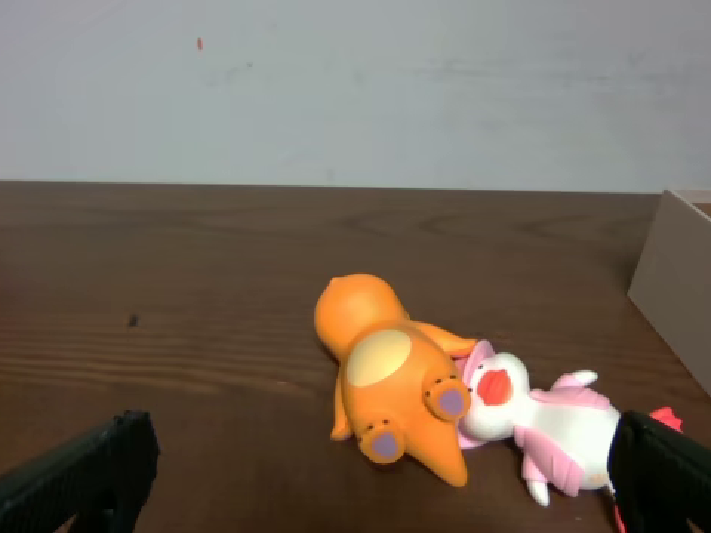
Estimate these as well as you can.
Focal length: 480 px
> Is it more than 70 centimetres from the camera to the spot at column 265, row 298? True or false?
false
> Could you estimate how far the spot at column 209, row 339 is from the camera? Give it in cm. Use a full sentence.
Looking through the camera, the spot at column 209, row 339 is about 37.1 centimetres away.
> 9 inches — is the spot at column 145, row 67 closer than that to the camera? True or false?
false
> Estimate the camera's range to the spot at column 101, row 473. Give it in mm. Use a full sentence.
From where the picture was taken, the spot at column 101, row 473 is about 81 millimetres away.
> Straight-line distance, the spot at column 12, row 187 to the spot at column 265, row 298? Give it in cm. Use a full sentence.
The straight-line distance between the spot at column 12, row 187 and the spot at column 265, row 298 is 42.5 centimetres.
